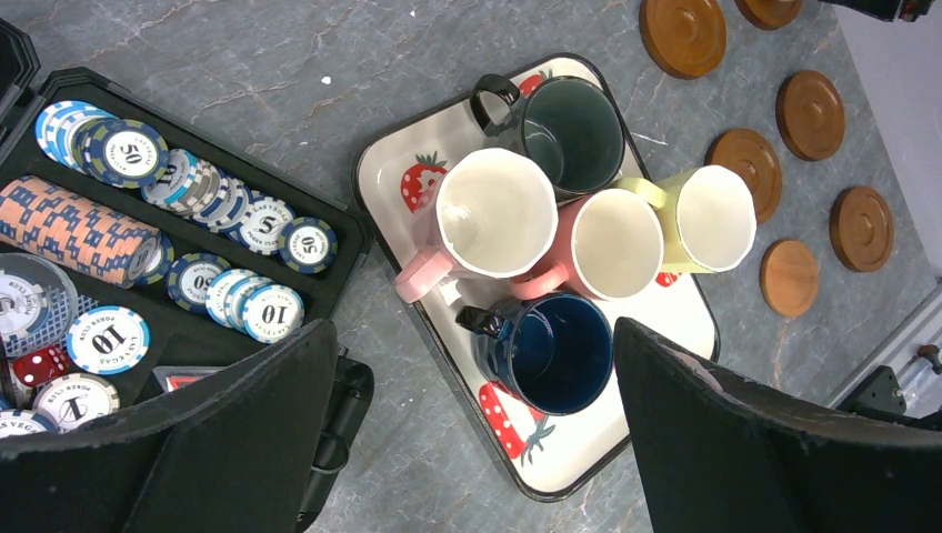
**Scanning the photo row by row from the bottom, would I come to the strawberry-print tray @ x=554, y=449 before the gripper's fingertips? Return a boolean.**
True.

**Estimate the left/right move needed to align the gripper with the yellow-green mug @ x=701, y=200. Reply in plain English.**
The lateral shift required before the jaws line up with the yellow-green mug @ x=701, y=200 is 0.189 meters right.

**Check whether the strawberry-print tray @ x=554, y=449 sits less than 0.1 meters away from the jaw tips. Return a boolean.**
False

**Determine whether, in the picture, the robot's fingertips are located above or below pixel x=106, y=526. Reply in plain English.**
The robot's fingertips appear above pixel x=106, y=526 in the picture.

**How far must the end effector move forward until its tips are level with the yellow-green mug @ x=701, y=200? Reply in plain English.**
Depth-wise, along the approach, the yellow-green mug @ x=701, y=200 lies in front of the fingers by 0.214 meters.

